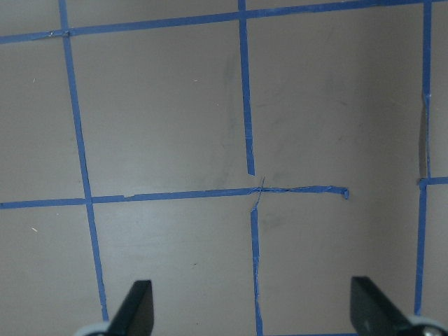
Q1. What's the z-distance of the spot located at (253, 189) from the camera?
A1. about 0.47 m

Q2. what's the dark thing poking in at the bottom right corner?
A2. It looks like one of the gripper's dark fingers.

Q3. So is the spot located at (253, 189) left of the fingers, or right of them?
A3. right

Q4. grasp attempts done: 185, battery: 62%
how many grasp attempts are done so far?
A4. 185 grasp attempts have been done so far.

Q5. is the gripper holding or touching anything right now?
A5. No, nothing is visible in the gripper and it doesn't appear to be touching anything.

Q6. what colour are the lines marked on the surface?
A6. Blue

